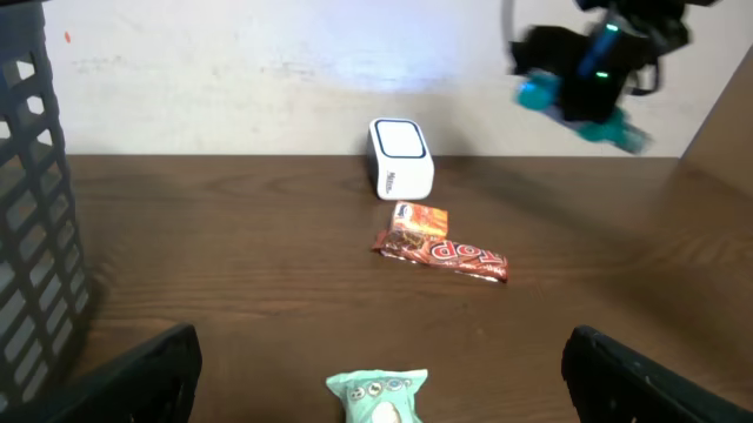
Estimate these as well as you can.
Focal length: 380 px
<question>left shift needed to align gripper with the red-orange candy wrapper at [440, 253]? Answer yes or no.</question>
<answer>No</answer>
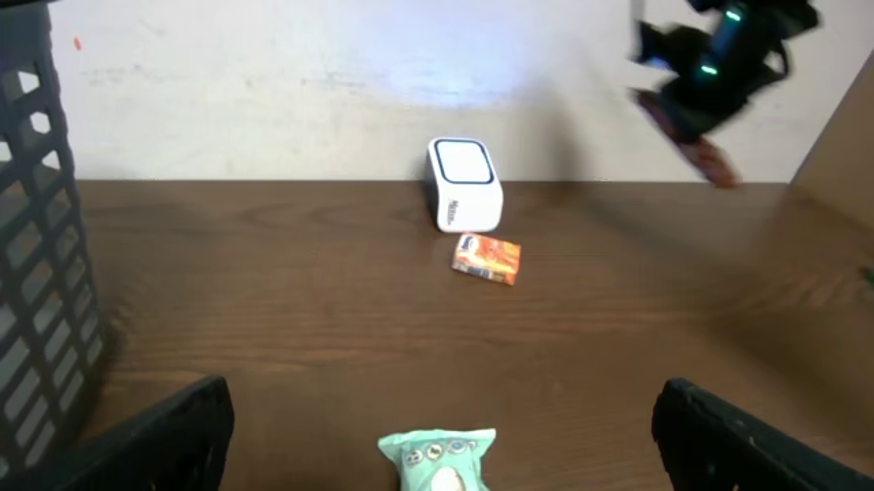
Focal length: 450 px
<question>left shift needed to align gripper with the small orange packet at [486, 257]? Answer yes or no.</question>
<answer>No</answer>
